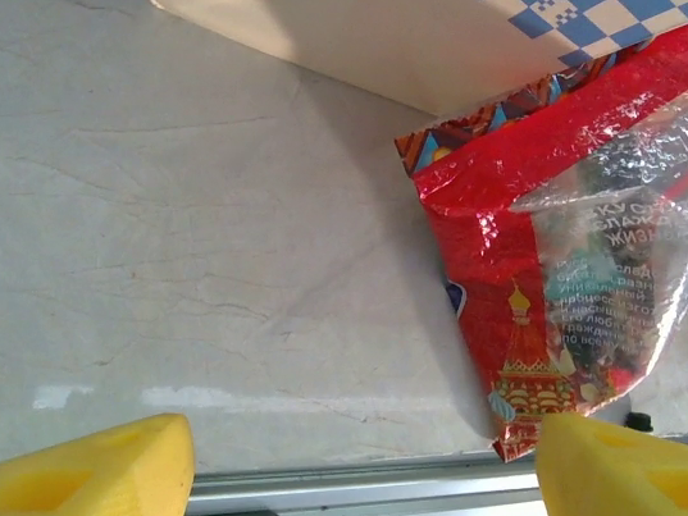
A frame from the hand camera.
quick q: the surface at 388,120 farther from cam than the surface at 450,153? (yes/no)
yes
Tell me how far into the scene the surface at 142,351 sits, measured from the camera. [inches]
approximately 9.2 inches
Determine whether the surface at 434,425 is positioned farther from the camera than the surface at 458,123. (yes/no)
yes
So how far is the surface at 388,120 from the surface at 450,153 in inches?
approximately 3.6 inches
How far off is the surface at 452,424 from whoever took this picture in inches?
approximately 11.5 inches
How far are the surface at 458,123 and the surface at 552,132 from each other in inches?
approximately 1.3 inches
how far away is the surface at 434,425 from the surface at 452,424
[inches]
approximately 0.5 inches
